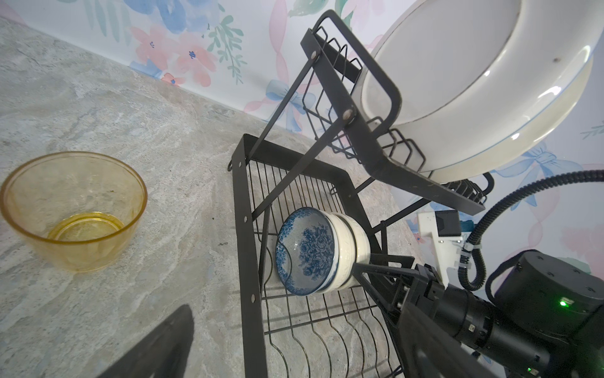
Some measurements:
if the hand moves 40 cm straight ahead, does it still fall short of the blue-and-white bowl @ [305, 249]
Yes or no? No
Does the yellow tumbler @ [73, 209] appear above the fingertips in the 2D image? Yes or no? Yes
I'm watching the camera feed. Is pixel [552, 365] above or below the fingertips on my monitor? Below
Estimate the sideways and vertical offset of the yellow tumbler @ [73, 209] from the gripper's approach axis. Left 24.6 cm, then down 3.2 cm
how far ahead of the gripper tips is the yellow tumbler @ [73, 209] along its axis About 14.4 cm
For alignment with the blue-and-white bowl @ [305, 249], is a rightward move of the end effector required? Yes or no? Yes
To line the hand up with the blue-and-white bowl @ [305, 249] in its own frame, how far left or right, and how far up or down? Right 1.6 cm, then down 13.4 cm
